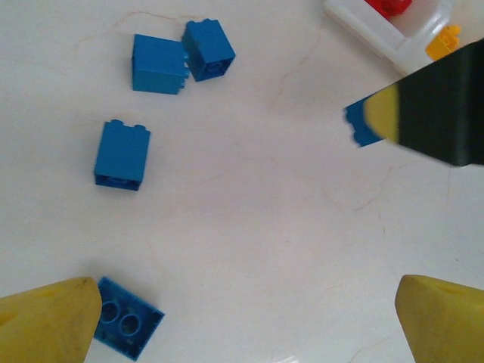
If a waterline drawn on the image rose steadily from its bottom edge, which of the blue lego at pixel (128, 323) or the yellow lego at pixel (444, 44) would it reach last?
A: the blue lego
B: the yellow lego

B: the yellow lego

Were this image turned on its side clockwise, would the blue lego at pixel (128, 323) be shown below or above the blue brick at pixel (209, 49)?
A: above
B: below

A: above

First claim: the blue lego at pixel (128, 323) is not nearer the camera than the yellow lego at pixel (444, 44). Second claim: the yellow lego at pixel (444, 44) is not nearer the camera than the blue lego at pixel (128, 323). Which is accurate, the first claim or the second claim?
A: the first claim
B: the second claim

B: the second claim

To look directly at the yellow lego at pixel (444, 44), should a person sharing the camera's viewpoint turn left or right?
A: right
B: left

A: right

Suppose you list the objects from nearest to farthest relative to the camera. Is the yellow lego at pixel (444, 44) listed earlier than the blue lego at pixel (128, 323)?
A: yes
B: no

B: no

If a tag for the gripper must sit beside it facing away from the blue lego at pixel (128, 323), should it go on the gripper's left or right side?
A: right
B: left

A: right

